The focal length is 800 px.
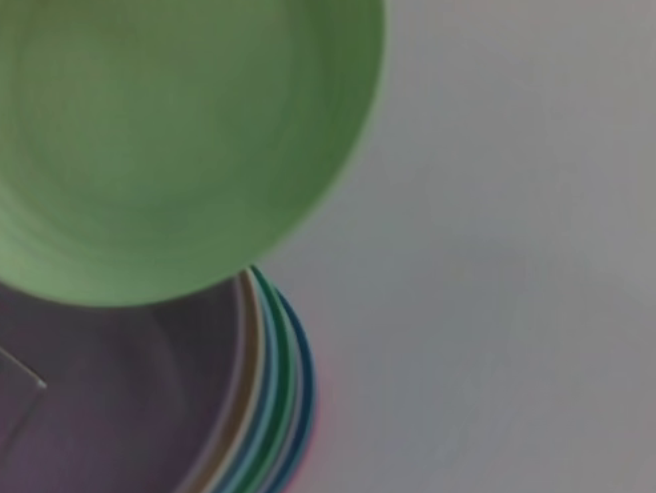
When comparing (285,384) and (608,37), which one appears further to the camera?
(608,37)

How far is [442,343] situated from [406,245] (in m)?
0.070

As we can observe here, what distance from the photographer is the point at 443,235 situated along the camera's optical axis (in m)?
0.543

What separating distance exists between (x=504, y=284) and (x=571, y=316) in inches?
1.86

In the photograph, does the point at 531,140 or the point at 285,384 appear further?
the point at 531,140

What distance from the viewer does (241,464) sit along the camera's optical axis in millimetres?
342

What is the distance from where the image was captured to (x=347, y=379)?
53.4cm

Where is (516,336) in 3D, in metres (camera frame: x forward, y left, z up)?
(0.520, -0.123, -0.059)

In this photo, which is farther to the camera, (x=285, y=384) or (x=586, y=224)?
(x=586, y=224)

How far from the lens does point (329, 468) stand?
52.1 cm

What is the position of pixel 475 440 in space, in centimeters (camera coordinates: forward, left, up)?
(50.7, -9.3, -12.3)

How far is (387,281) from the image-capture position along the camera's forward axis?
545 mm

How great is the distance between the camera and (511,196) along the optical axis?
0.538 metres

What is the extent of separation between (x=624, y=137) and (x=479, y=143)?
0.095 meters

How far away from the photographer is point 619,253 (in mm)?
521

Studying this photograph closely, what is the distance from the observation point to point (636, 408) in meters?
0.493

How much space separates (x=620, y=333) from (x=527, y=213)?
0.321 feet

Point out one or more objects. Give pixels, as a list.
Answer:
- lilac plate (132, 433)
